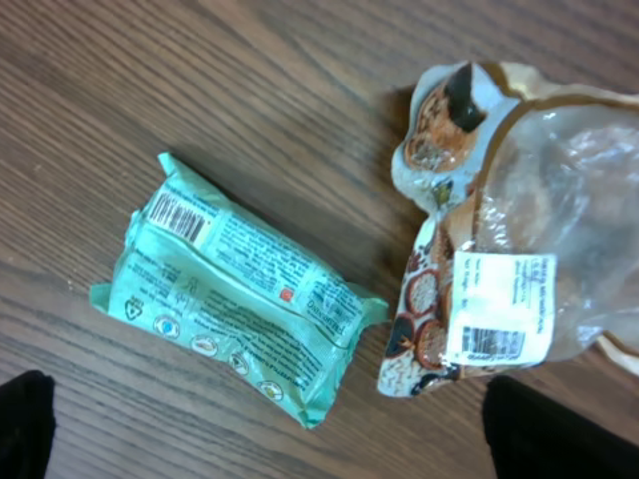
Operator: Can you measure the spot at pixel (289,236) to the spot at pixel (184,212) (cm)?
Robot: 5.2 centimetres
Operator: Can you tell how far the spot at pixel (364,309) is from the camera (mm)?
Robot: 188 millimetres
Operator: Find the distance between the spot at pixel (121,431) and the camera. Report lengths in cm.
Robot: 22.5 centimetres
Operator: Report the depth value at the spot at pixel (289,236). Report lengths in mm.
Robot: 211 millimetres
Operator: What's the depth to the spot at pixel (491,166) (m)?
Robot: 0.177 metres
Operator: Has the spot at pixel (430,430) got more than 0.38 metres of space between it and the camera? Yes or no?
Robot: no
